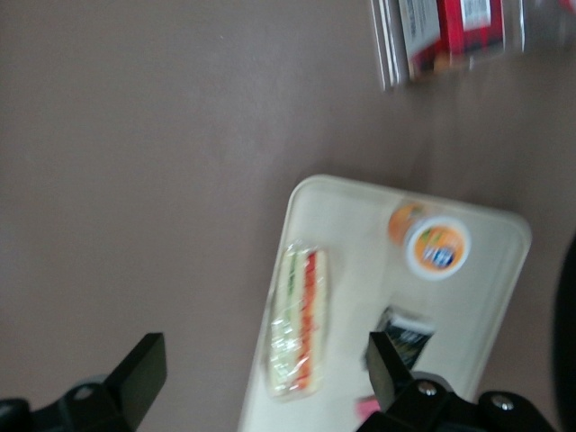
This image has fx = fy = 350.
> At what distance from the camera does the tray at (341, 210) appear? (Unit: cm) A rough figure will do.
about 38 cm
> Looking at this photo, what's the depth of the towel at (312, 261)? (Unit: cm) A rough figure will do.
I can't spot any towel.
